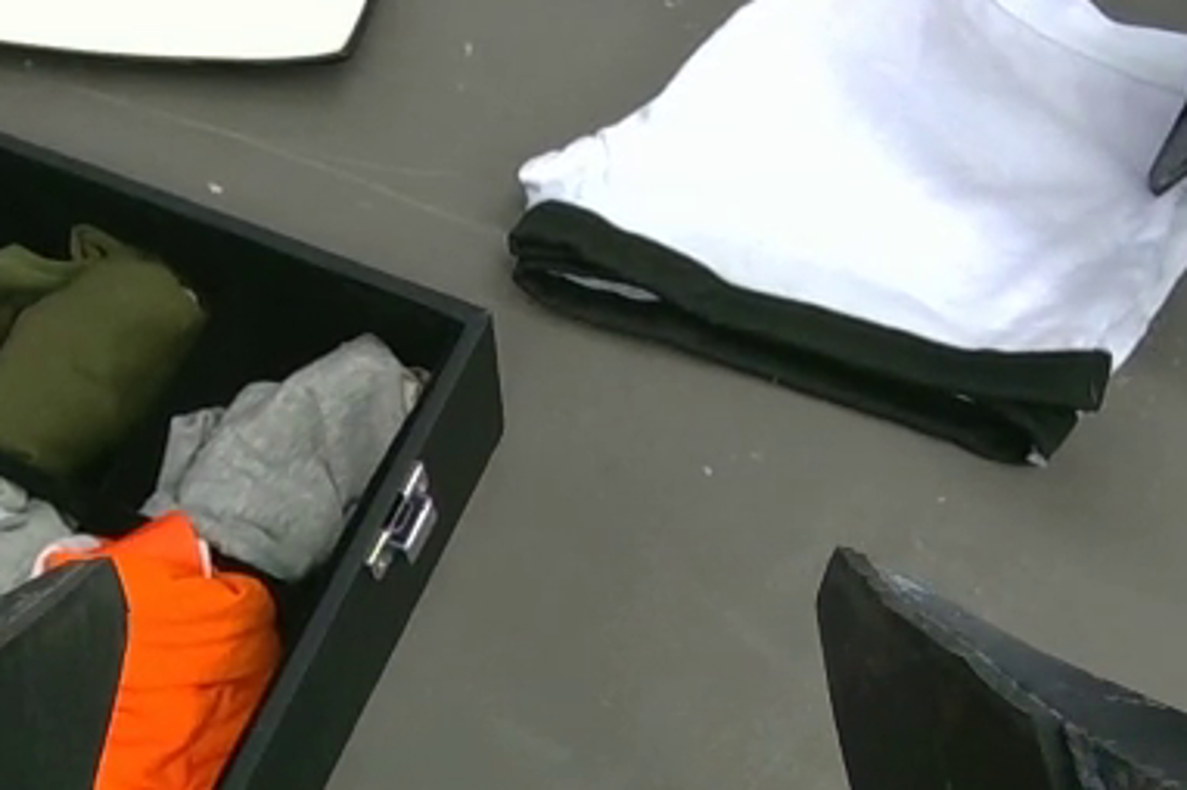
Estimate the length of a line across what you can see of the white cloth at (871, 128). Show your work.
Physical size ≈ 17.6 cm
Endpoints: (715, 35), (1161, 301)
Size in the image = √((1161 − 715)² + (301 − 35)²) = 519 px
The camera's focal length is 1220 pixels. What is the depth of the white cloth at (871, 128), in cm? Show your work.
Depth = focal length × physical size ÷ size in the image = 1220 × 17.6 ÷ 519 = 41.4 cm
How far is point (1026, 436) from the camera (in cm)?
38.1
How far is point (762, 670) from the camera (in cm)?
36.4
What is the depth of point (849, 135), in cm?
42.4
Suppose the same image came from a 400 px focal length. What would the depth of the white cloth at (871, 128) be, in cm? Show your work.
Depth = focal length × physical size ÷ size in the image = 400 × 17.6 ÷ 519 = 13.6 cm
